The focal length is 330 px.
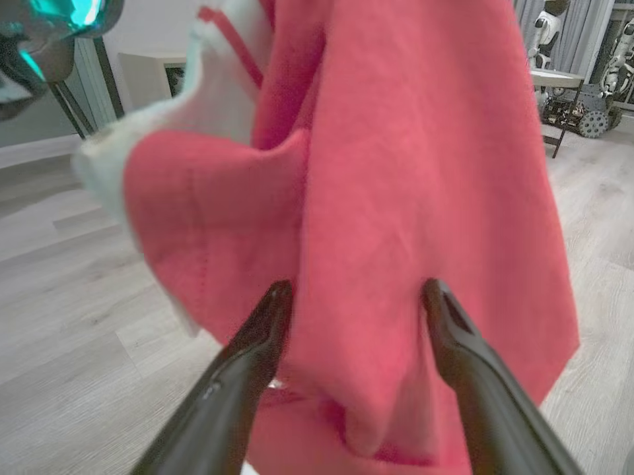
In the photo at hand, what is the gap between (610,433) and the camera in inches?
21.34

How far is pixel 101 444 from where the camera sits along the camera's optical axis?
601mm

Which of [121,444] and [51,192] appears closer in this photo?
[121,444]

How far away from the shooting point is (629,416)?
1.850 feet

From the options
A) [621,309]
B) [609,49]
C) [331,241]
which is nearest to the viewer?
[331,241]

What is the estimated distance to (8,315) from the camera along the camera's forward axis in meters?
0.888

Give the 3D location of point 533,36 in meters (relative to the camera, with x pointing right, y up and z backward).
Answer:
(1.778, 1.658, -2.497)

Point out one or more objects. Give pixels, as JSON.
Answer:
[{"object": "hanging cloth", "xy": [395, 218]}]

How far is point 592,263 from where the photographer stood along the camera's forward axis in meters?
0.982

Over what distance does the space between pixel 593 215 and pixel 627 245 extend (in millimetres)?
234

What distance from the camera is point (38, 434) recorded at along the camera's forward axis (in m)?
0.625

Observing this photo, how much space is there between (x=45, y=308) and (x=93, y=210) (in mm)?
561

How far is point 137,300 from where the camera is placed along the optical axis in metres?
0.906

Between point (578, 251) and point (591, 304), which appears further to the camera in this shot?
point (578, 251)

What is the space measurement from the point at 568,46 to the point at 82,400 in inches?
150.93

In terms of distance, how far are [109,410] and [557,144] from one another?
7.877ft

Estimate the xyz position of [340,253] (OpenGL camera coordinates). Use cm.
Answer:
(0.8, -0.5, -10.2)

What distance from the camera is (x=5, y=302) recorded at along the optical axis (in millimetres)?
928
